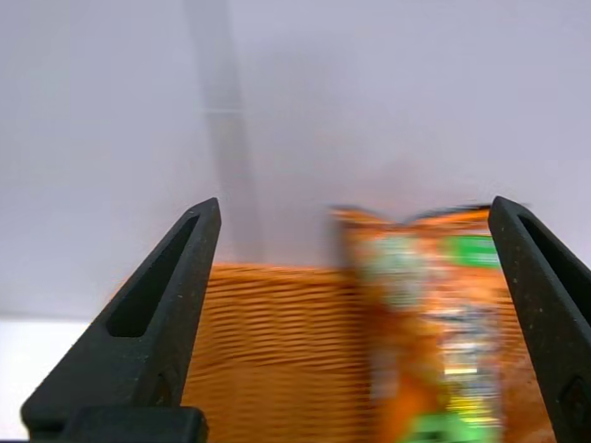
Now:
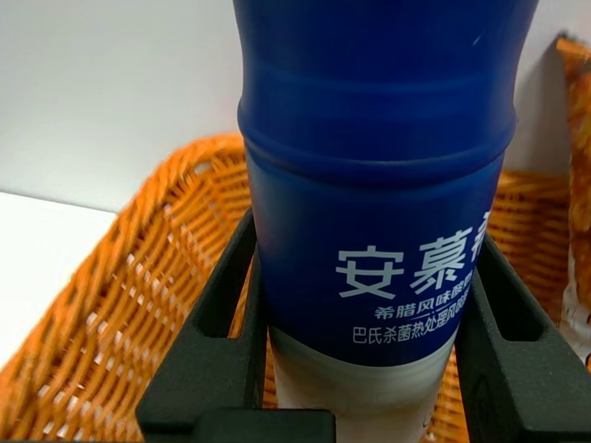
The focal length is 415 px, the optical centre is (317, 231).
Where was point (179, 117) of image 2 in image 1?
[135, 251]
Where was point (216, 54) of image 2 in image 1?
[160, 217]
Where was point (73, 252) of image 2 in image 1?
[52, 353]
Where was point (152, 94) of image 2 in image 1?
[115, 239]
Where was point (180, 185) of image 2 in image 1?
hidden
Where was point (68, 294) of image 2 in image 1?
hidden
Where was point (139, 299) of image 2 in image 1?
hidden
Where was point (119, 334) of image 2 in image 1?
hidden
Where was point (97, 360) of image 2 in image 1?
hidden
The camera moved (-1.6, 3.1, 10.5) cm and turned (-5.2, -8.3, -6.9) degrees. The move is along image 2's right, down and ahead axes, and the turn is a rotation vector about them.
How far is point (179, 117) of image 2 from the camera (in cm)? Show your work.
In image 1: (135, 251)
Lens distortion: small
Corrected for the turn = (135, 251) rotated by (5.2, 8.3, 6.9) degrees = (204, 196)
Disparity in y = 196 - 117 = 79 px
Pixels from centre = 196 - 231 = -35 px
Depth = (focal length * move down - pixels from centre * move ahead) / disparity = (415 * 3.1 - (-35) * 10.5) / 79 = (1286.5 - (-367.5)) / 79 = 1654 / 79 = 20.9 cm
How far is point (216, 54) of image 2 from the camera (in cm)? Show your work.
In image 1: (160, 217)
Lens distortion: small
Corrected for the turn = (160, 217) rotated by (5.2, 8.3, 6.9) degrees = (229, 166)
Disparity in y = 166 - 54 = 112 px
Pixels from centre = 166 - 231 = -65 px
Depth = (focal length * move down - pixels from centre * move ahead) / disparity = (415 * 3.1 - (-65) * 10.5) / 112 = (1286.5 - (-682.5)) / 112 = 1969 / 112 = 17.6 cm
